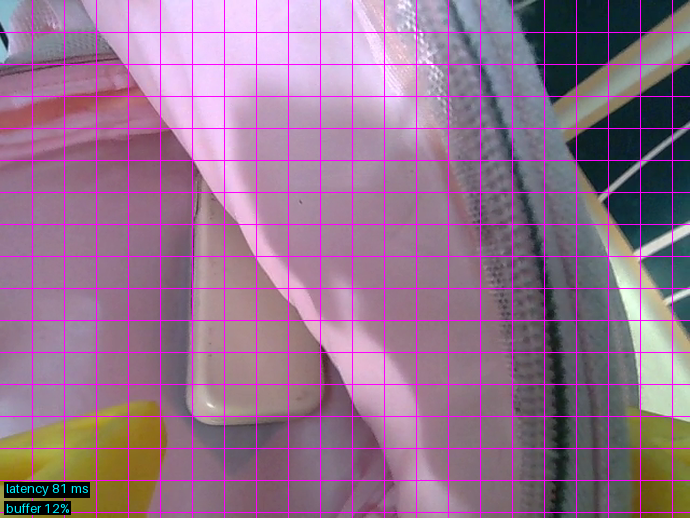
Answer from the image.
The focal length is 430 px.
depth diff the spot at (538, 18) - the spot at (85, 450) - 38 cm
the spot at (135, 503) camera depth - 8 cm
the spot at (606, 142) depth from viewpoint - 44 cm
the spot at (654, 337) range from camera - 46 cm
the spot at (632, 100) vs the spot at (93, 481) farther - the spot at (632, 100)
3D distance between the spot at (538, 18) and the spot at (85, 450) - 54 cm
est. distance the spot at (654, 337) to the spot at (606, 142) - 22 cm
